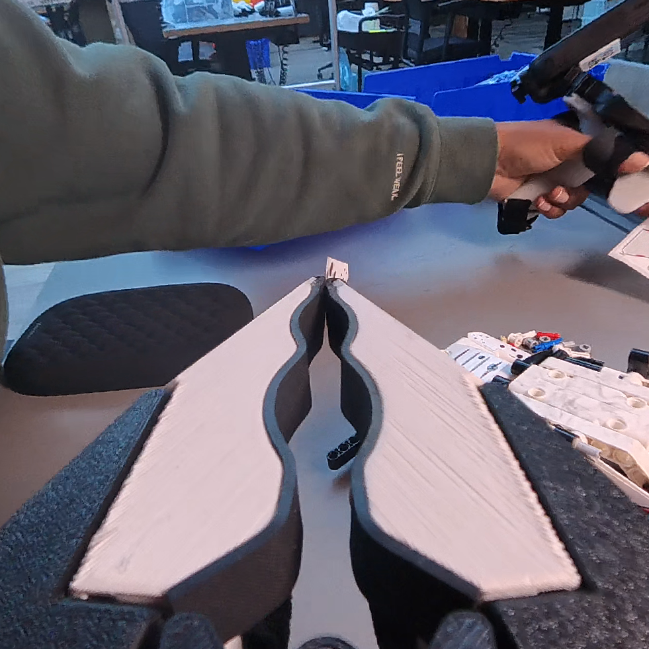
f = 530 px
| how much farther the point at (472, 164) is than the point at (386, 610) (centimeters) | 37.9 |
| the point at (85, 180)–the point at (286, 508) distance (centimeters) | 36.5 |
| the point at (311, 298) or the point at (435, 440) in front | point at (435, 440) |
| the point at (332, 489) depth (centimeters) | 29.1 |
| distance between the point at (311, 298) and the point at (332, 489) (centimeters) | 19.3 |
